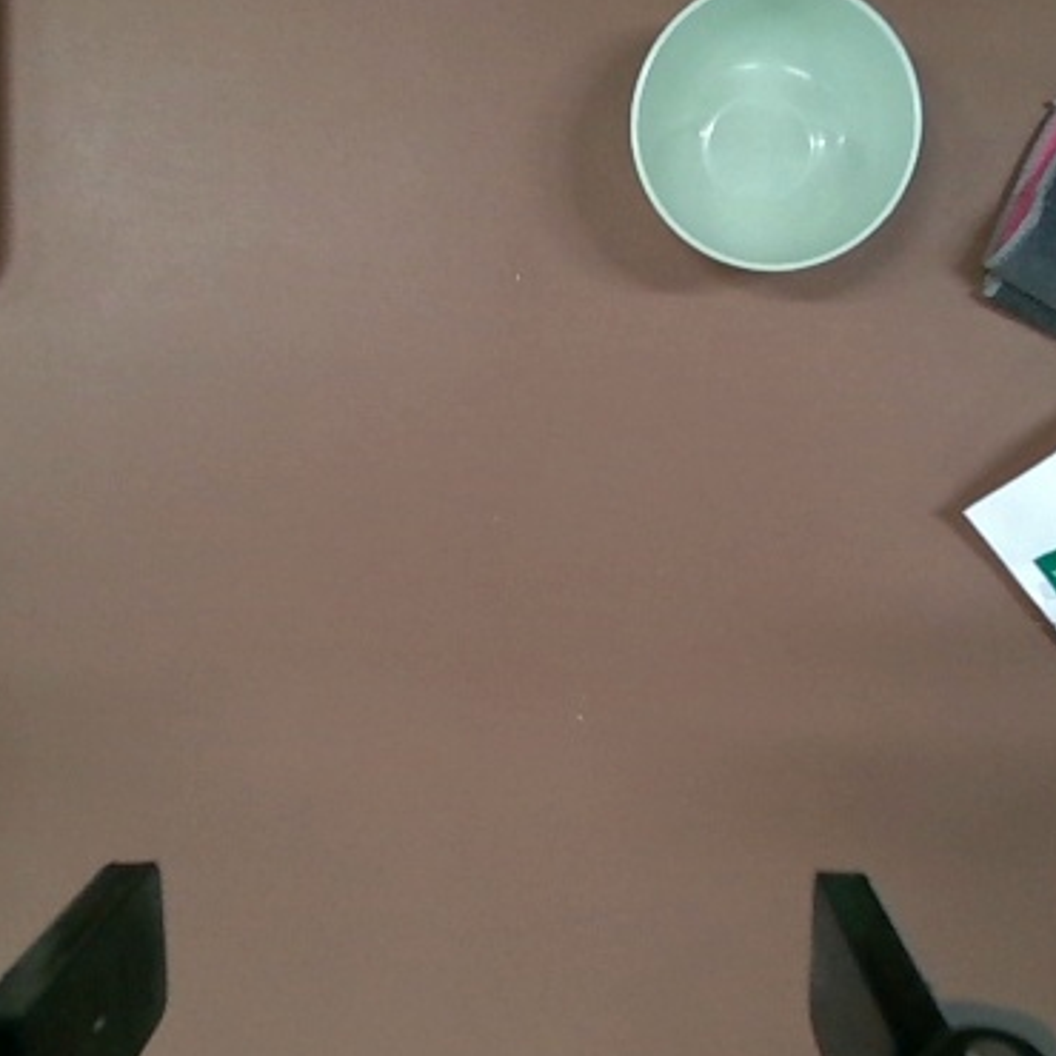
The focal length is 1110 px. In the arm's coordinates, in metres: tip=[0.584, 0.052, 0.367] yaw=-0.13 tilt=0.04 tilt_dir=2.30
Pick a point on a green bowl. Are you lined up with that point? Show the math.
Green bowl: pixel (777, 124)
Where the gripper would land: (566, 552)
Error right in the picture ≈ 0.098 m
Error up in the picture ≈ 0.196 m
Picture right, in the arm's axes = (cos(yaw), sin(yaw)) = (cos(-0.13), sin(-0.13)) = (0.992, -0.130)
Picture up, in the arm's axes = (-sin(yaw), cos(yaw)) = (0.130, 0.992)
Move = error right · picture right + error up · picture up = 0.098 · (0.992, -0.130) + 0.196 · (0.130, 0.992) = (0.123, 0.182) m
Target = tip + move = (0.584, 0.052) + (0.123, 0.182) = (0.707, 0.234) m
Length of the move = √(0.123² + 0.182²) = 0.220 m
Lined up (within 0.02 m)? 0.220 ≥ 0.02, so no
